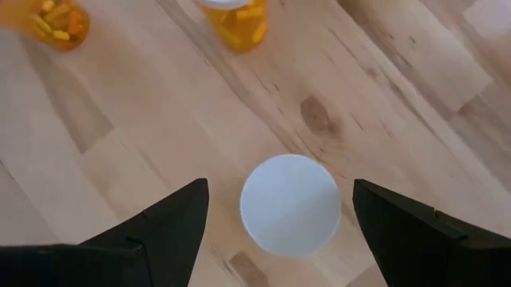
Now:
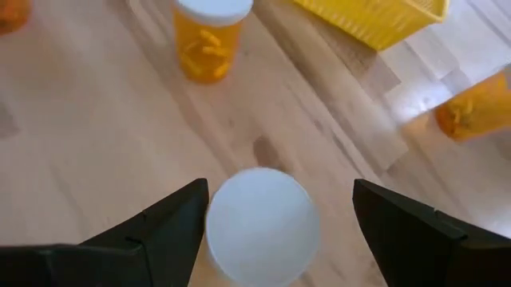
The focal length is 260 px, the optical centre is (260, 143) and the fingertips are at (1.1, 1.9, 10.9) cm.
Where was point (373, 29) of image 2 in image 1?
out of view
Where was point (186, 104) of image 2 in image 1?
[231, 76]
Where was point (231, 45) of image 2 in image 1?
[264, 1]
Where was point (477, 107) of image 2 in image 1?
out of view
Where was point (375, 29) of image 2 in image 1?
out of view
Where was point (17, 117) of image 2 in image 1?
[109, 116]
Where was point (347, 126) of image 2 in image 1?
[406, 67]
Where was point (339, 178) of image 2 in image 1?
[396, 132]
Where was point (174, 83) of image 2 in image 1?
[217, 57]
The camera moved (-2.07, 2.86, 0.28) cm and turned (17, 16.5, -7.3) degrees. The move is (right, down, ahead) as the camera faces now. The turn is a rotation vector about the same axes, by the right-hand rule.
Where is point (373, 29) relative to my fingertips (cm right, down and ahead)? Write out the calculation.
Match in image 1: out of view, so can't triangulate
Depth by eye: about 21.5 cm
Right of the camera: about 9.4 cm
Down from the camera: about -9.6 cm
Offset = (right, down, depth) - fingertips = (9.4, -9.6, 21.5) - (1.1, 1.9, 10.9) = (8.3, -11.5, 10.6) cm
Between the fingers? no
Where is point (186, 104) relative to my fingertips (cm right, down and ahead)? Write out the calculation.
Match in image 1: (231, 76)
Lens distortion: small
With the camera's turn undone = (231, 76) rotated by (-17, -16.5, 7.3) degrees = (157, 145)
Shift in y = 145 - 104 = 41 px
Pixels from centre = 145 - 143 = 2 px
Depth = (focal length * move down - pixels from centre * move ahead) / shift = (260 * 2.86 - 2 * 0.28) / 41 = (743.6 - 0.56) / 41 = 743.04 / 41 = 18.1 cm
Right of the camera = (x - centre x) * depth / focal length = (186 - 260) * 18.1 / 260 = -5.2 cm
Down from the camera = (y - centre y) * depth / focal length = (104 - 143) * 18.1 / 260 = -2.7 cm
Offset = (right, down, depth) - fingertips = (-5.2, -2.7, 18.1) - (1.1, 1.9, 10.9) = (-6.3, -4.6, 7.2) cm
Between the fingers? no
